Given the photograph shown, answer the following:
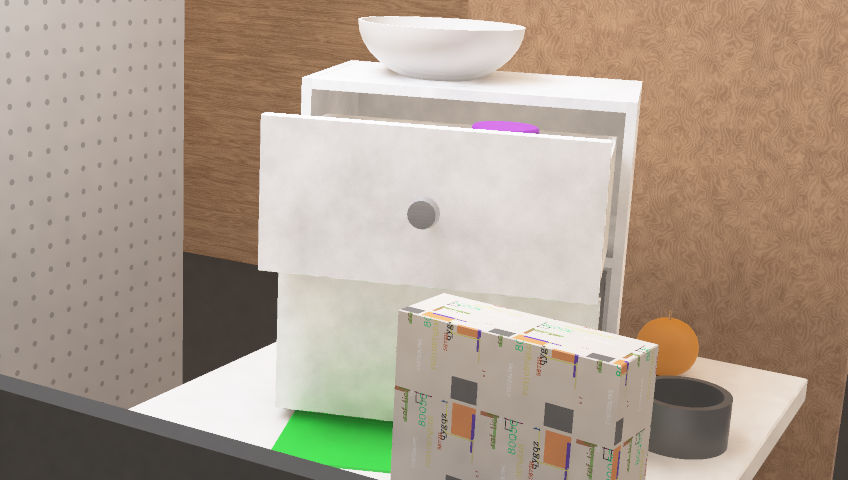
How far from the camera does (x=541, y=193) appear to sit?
40.00 inches

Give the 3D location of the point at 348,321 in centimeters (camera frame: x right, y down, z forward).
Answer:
(-7.0, 7.5, 114.0)

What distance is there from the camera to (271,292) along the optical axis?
12.734 feet

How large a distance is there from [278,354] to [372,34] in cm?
32.9

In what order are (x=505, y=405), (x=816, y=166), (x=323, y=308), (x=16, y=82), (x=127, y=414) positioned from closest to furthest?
1. (x=127, y=414)
2. (x=505, y=405)
3. (x=323, y=308)
4. (x=16, y=82)
5. (x=816, y=166)

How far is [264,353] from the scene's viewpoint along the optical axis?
135.5 cm

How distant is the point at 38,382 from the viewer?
60.85 inches

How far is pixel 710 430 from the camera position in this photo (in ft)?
3.71

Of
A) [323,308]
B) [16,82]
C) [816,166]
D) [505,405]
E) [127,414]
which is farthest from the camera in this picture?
[816,166]

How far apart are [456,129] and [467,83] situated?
23.0 cm

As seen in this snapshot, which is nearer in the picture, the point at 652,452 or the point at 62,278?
the point at 652,452

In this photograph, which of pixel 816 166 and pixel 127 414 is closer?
pixel 127 414

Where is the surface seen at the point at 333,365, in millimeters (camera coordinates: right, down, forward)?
(-84, 117, 1153)

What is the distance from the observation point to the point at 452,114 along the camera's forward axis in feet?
4.56

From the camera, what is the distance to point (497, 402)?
834mm

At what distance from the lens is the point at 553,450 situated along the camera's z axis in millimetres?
815

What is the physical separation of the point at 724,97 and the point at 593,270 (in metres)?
0.64

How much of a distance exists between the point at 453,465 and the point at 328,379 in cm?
31.4

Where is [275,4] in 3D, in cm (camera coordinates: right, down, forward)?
(-47.6, -75.5, 395.8)

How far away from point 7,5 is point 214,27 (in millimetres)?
2713

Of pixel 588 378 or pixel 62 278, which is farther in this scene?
pixel 62 278

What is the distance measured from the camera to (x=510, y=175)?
40.06 inches

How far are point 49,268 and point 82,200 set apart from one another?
0.10 meters
